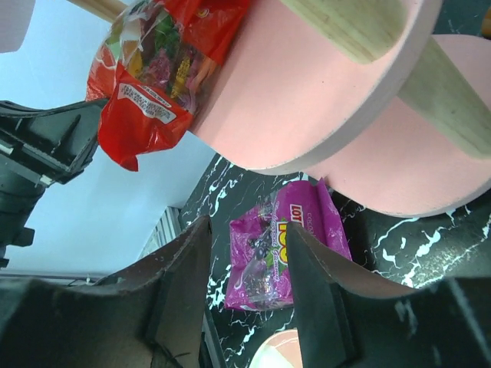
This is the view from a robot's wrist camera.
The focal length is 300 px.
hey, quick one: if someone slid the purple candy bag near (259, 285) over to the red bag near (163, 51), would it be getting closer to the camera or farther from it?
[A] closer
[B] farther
[A]
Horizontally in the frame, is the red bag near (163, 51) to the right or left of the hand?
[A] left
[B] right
[A]
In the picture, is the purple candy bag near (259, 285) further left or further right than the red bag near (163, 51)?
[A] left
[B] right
[B]
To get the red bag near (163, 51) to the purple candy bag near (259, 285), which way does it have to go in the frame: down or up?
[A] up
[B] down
[B]
